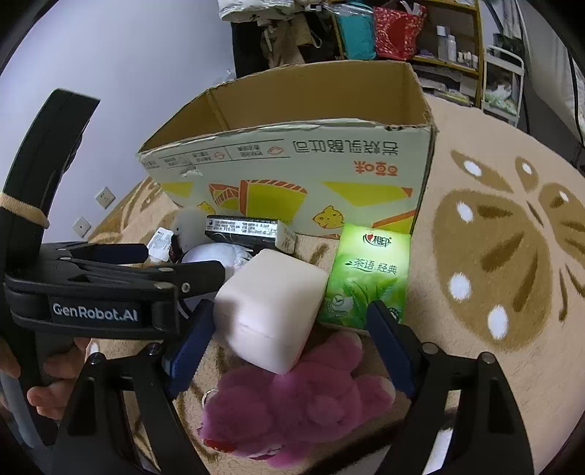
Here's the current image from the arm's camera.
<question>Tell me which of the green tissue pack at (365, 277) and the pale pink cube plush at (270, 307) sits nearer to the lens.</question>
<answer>Looks like the pale pink cube plush.</answer>
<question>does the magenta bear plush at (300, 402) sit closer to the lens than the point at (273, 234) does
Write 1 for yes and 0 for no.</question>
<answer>1</answer>
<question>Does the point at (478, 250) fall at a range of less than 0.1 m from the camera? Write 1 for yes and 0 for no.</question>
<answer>0</answer>
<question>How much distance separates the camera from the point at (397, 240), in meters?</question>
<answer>It's about 0.143 m away.</answer>
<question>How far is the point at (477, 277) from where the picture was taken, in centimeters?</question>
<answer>About 13.4 cm from the camera.</answer>
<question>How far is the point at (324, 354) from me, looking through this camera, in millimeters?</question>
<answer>Roughly 118 mm from the viewpoint.</answer>
